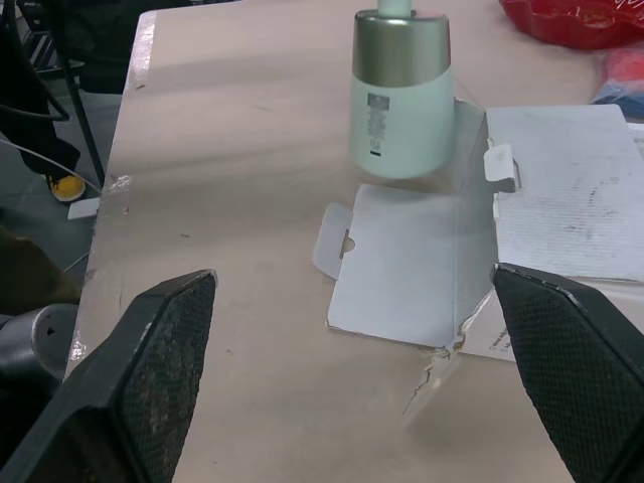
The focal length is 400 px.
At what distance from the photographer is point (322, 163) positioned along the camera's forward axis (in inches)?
14.24

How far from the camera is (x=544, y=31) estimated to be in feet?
1.583

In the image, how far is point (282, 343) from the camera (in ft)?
0.820

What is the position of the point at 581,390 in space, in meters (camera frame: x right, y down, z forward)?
(0.045, 0.026, 0.068)

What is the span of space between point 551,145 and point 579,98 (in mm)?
255

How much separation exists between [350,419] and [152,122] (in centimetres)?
36.0

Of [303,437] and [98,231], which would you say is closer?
[303,437]

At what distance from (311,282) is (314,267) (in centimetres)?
1.3

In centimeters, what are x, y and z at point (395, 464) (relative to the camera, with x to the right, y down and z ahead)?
(3.8, 11.5, 20.3)

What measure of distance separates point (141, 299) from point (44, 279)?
935 millimetres

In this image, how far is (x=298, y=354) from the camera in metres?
0.245

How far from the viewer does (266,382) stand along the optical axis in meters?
0.234

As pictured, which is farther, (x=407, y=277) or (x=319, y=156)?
(x=319, y=156)

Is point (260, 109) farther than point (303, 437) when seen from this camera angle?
Yes

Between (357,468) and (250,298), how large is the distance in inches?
4.93

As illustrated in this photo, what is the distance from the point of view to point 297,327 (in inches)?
10.11

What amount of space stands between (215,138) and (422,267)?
0.243m

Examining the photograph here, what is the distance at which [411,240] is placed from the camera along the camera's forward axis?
299 millimetres

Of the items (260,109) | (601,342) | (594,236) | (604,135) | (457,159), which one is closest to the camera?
(601,342)

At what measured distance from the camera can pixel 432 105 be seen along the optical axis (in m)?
0.277

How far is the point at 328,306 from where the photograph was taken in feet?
0.874

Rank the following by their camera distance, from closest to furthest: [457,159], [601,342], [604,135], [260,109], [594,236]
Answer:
[601,342] → [594,236] → [604,135] → [457,159] → [260,109]

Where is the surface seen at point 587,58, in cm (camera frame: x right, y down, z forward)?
(32.4, -22.6, 47.8)
